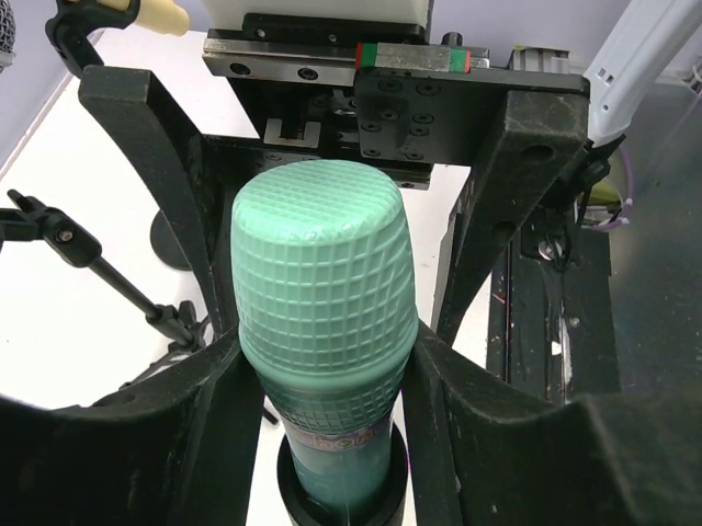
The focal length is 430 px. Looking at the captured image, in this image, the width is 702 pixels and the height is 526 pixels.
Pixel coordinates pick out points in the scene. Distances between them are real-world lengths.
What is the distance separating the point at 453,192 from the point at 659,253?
279mm

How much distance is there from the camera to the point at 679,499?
0.030 meters

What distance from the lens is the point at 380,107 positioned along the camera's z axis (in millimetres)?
126

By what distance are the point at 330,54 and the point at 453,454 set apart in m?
0.104

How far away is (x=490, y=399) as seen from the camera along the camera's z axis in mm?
75

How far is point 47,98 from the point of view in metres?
0.691

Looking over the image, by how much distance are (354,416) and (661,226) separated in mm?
635

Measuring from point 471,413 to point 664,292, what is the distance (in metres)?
0.598

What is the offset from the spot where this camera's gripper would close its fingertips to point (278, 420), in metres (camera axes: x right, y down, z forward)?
(-0.076, 0.147, 0.318)

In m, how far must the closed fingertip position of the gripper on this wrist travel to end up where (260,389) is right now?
0.035

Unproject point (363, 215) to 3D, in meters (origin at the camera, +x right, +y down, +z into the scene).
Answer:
(0.002, -0.010, 0.080)

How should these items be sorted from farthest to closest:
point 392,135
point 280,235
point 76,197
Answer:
point 76,197
point 392,135
point 280,235

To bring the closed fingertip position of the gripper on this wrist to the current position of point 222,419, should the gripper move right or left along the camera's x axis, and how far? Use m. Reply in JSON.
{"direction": "left", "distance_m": 0.022}

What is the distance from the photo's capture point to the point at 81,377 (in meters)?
0.492

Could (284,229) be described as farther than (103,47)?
No

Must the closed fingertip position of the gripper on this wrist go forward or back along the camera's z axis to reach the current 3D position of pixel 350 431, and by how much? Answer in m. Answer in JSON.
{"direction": "back", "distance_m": 0.040}

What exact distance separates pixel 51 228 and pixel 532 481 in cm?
25.8

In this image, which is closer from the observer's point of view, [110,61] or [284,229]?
[284,229]

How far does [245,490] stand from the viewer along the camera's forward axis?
0.112 meters

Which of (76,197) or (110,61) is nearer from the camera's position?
(76,197)

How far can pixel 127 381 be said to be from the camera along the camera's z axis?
474mm

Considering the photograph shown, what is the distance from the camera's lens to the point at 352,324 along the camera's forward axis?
0.087 m

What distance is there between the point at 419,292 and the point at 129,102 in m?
0.452

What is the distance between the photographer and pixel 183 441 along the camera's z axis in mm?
71

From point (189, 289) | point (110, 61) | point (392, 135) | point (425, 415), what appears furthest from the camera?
point (110, 61)

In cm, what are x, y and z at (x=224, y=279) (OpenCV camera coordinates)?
(-5.1, 0.5, 17.0)

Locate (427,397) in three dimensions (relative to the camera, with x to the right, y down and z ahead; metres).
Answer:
(0.016, 0.029, 0.095)
